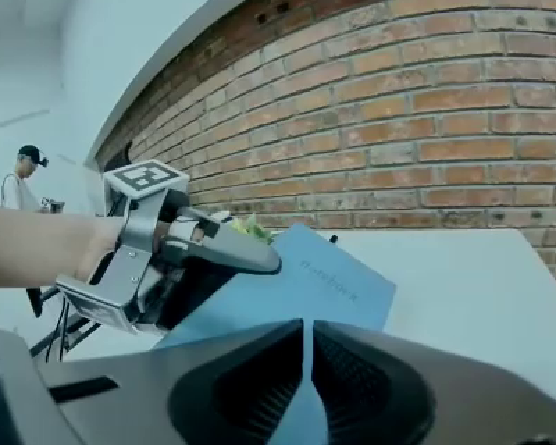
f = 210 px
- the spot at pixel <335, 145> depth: 0.536 m
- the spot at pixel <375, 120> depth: 0.449 m
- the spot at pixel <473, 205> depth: 0.386 m
